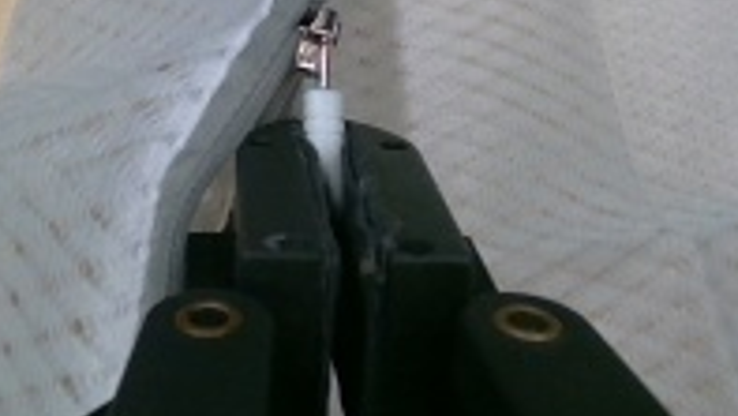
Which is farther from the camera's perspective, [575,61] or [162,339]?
[575,61]

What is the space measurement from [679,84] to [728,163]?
1.8cm

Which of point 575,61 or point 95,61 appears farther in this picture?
point 575,61

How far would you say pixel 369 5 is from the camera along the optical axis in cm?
16.8

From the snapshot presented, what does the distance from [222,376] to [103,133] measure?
0.080 m

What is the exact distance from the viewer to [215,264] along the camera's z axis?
85mm

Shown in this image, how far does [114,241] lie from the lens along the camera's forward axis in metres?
0.128

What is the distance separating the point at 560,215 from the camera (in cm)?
16.2

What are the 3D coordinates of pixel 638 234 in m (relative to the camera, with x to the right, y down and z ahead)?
(0.049, 0.004, 0.163)

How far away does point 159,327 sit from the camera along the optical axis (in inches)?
2.64

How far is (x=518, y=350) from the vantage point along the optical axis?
6.8 cm

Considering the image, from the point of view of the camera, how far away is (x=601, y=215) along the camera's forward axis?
0.536 feet

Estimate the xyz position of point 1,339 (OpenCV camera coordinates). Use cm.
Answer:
(-5.7, 2.1, 12.2)

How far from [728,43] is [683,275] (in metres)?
0.052

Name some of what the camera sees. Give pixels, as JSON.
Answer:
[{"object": "metal slider", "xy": [316, 43]}]

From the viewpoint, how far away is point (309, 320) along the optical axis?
75 mm

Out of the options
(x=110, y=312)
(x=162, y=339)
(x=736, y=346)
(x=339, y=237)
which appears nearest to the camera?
(x=162, y=339)
